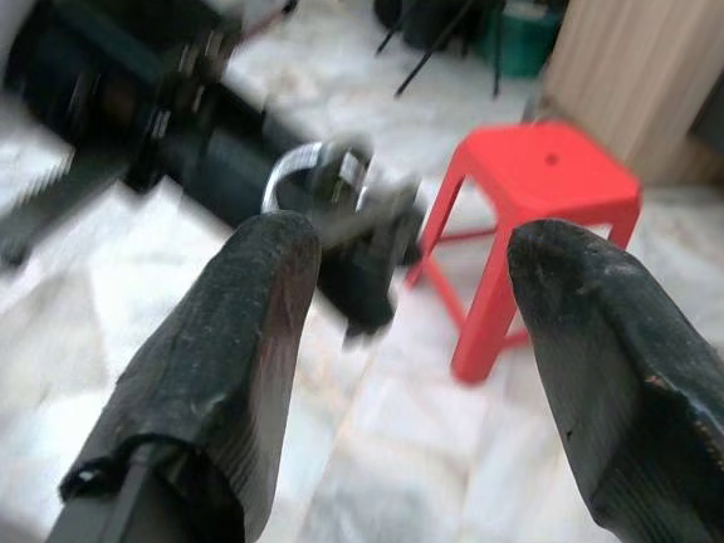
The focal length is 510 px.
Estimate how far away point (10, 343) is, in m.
0.958
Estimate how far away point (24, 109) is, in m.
0.128
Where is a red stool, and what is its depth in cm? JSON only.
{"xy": [543, 170], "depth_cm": 87.4}
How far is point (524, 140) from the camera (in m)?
0.943
